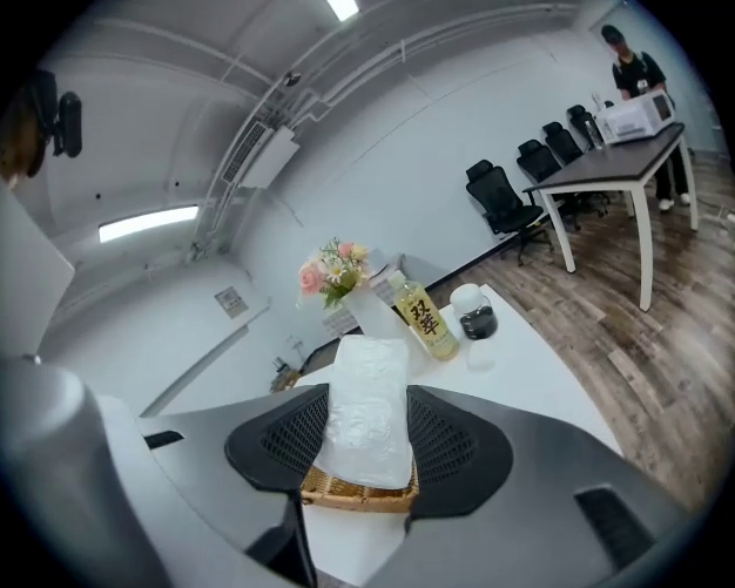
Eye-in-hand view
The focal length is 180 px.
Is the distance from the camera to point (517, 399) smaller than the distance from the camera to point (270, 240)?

yes

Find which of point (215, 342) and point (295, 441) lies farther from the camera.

point (215, 342)

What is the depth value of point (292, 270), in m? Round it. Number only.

2.9

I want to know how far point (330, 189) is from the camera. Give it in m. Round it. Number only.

2.3

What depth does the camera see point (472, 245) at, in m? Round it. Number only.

2.1

